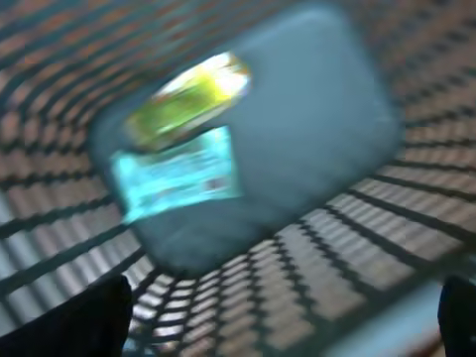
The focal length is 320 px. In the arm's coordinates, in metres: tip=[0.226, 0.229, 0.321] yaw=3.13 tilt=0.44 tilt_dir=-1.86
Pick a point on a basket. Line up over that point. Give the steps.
Basket: pixel (457, 139)
Going straight down, the gripper lands at: (247, 198)
Offset right in the picture: about 0.216 m
Offset up in the picture: about 0.070 m
Picture right, in the arm's axes = (cos(yaw), sin(yaw)) = (cos(3.13), sin(3.13)) = (-1.000, 0.012)
Picture up, in the arm's axes = (-sin(yaw), cos(yaw)) = (-0.012, -1.000)
Move = offset right * picture right + offset up * picture up = 0.216 * (-1.000, 0.012) + 0.070 * (-0.012, -1.000) = (-0.217, -0.067) m
Target = tip + move = (0.226, 0.229) + (-0.217, -0.067) = (0.009, 0.162) m
Length of the move = sqrt((-0.217)^2 + (-0.067)^2) = 0.227 m
Lined up before the move (within 0.02 m)? 0.227 >= 0.02, so no
